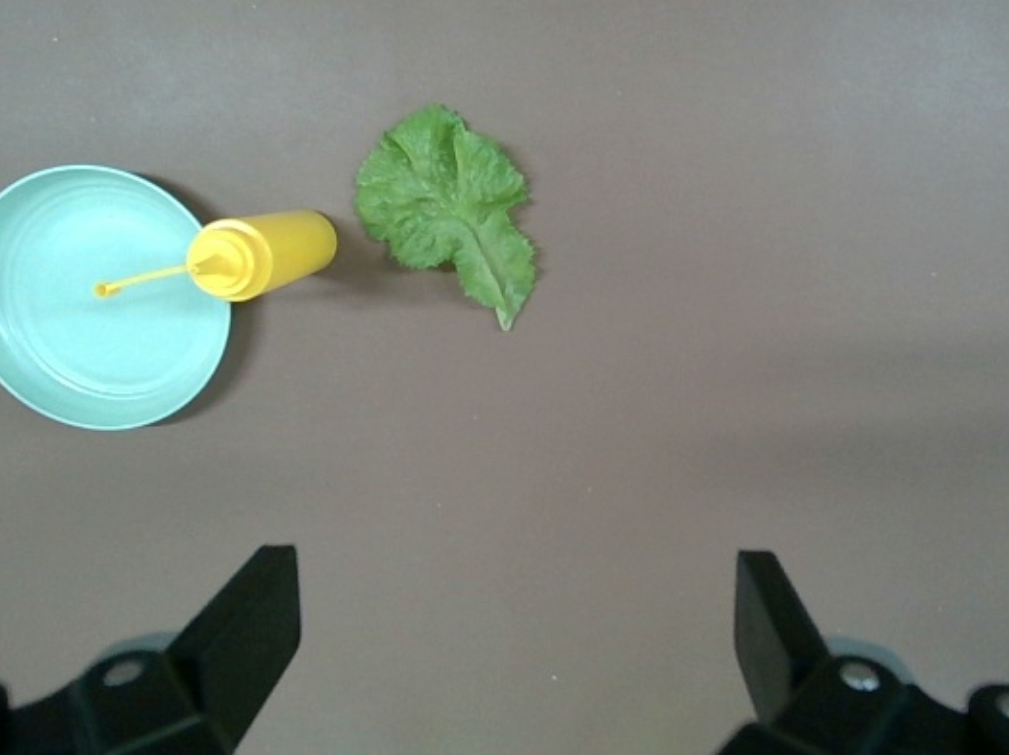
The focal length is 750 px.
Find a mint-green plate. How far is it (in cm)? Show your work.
Position in the image: (118, 362)
Endpoints: (44, 172), (138, 425)
Apparent size = sqrt((138 - 44)**2 + (425 - 172)**2) = 270 px
Real size ~ 19.7 cm
Distance from the camera = focal length * real size / apparent size = 750 * 19.7 / 270 = 54.7 cm
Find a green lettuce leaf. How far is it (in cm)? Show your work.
Position in the image: (439, 187)
Endpoints: (372, 152), (532, 255)
Apparent size = sqrt((532 - 372)**2 + (255 - 152)**2) = 190 px
Real size ~ 14.0 cm
Distance from the camera = focal length * real size / apparent size = 750 * 14.0 / 190 = 55.3 cm
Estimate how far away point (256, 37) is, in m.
0.538
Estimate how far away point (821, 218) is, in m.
0.559
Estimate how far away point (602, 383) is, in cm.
57.9
